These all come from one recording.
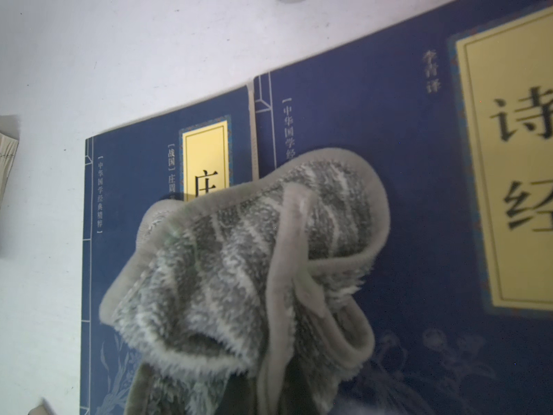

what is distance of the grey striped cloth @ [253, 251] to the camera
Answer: Around 7.9 centimeters.
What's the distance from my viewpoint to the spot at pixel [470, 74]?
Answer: Around 9.2 centimeters.
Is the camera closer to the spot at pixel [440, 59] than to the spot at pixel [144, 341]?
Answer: No.
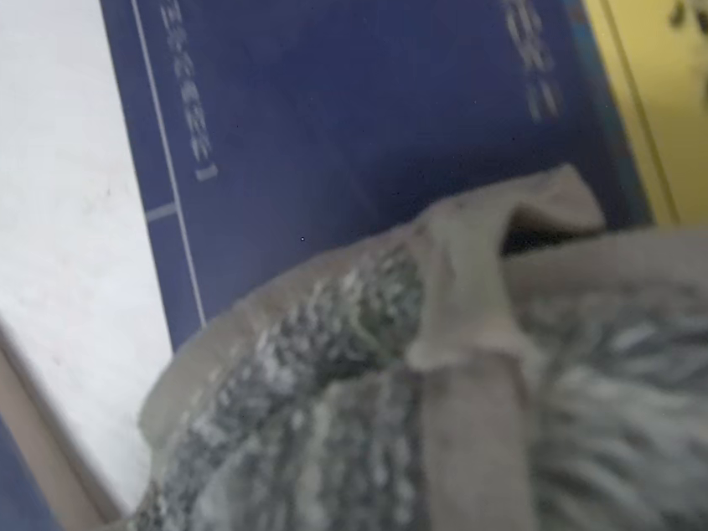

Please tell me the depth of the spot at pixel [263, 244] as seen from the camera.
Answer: Around 11.0 centimeters.
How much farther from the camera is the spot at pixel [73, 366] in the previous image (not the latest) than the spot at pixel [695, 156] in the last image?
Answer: 6.8 centimeters.
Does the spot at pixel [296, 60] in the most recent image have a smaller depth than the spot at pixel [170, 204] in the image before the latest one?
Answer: Yes.
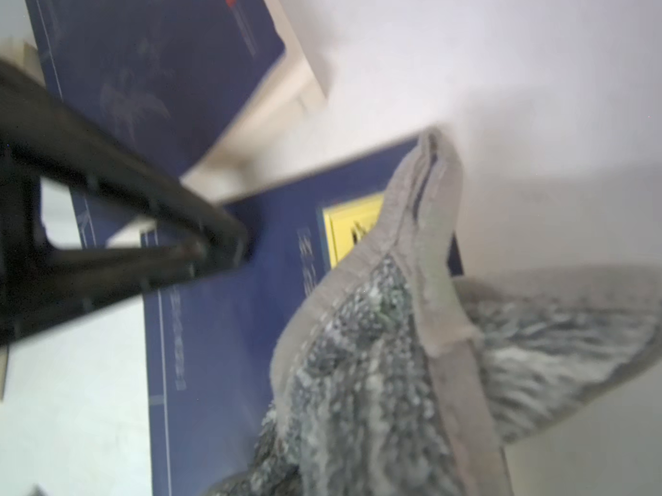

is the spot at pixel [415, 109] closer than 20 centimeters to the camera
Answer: Yes.
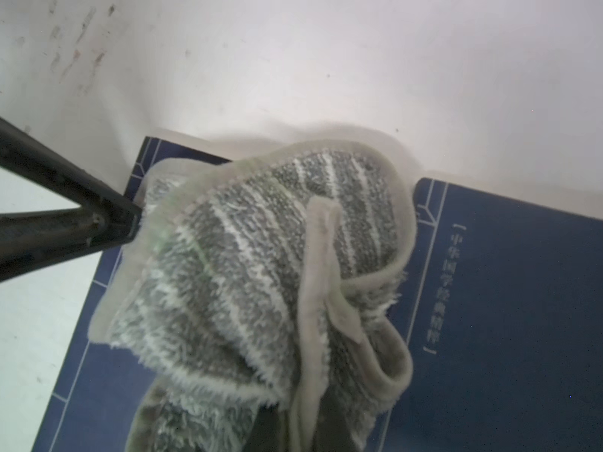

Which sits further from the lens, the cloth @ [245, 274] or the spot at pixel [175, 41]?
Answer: The spot at pixel [175, 41].
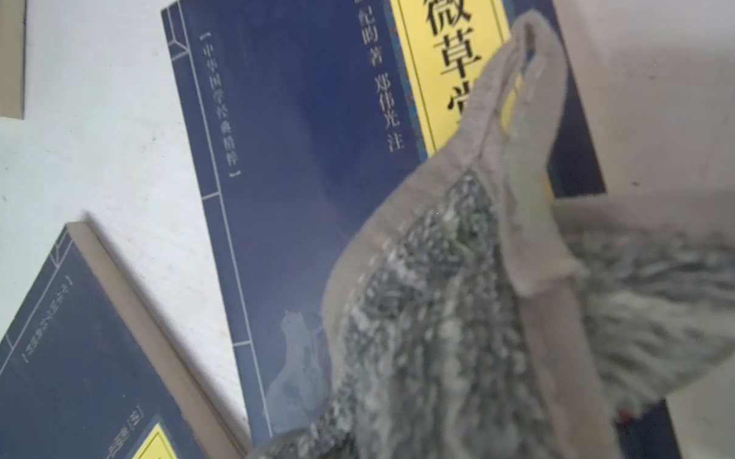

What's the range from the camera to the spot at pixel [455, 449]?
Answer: Around 6.2 centimeters.
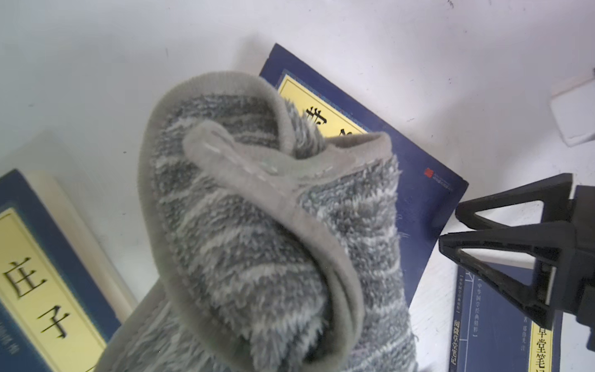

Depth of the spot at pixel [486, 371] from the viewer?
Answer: Around 23.4 centimeters.
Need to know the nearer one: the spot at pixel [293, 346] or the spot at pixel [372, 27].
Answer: The spot at pixel [293, 346].
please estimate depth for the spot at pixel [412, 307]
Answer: Around 23.0 centimeters.
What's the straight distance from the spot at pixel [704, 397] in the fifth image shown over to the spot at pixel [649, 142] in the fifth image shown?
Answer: Around 6.1 centimeters.
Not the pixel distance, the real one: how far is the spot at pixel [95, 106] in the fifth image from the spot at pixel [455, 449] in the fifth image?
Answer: Around 19.8 centimeters.
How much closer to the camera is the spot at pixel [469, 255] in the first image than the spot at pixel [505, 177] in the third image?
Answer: 2.3 centimeters.
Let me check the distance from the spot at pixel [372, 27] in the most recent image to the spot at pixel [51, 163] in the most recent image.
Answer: Around 25.2 centimeters.
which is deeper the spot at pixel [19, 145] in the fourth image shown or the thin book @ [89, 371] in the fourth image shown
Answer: The thin book @ [89, 371] in the fourth image shown.
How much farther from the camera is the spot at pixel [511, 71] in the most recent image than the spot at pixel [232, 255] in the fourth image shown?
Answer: 21.3 centimeters.
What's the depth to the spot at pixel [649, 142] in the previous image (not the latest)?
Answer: Around 9.7 centimeters.
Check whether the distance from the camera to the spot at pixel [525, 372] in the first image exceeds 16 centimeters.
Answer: No.
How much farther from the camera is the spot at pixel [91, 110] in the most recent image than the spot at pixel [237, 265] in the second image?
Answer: 6.9 centimeters.
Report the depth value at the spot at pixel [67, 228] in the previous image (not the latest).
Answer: Around 19.0 centimeters.
